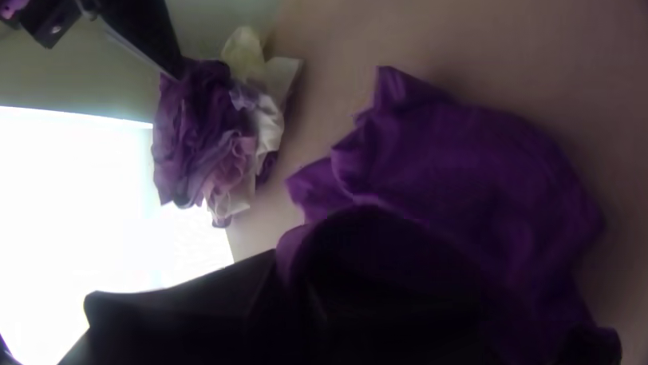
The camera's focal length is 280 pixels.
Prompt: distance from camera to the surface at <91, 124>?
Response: Roughly 0.670 metres.

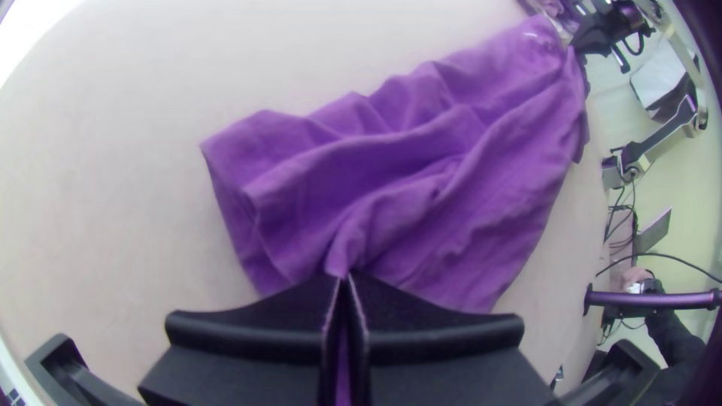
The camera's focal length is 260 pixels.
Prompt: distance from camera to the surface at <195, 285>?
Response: Roughly 0.114 metres.

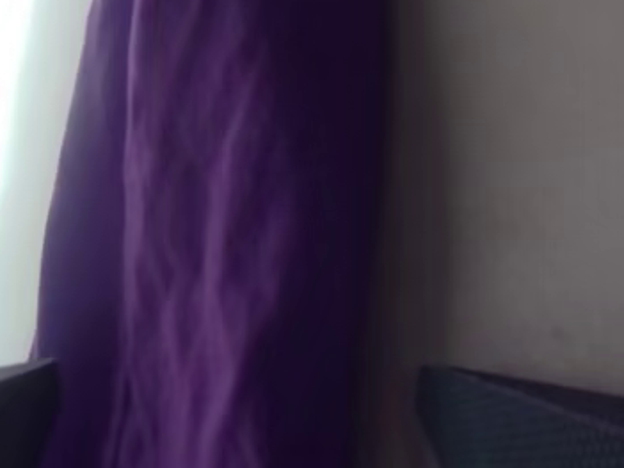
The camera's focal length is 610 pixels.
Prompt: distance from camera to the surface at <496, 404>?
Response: Roughly 0.086 metres.

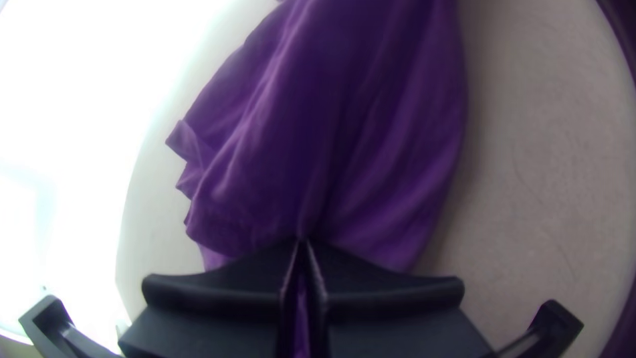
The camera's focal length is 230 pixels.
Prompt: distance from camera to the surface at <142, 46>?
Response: Roughly 0.359 metres.

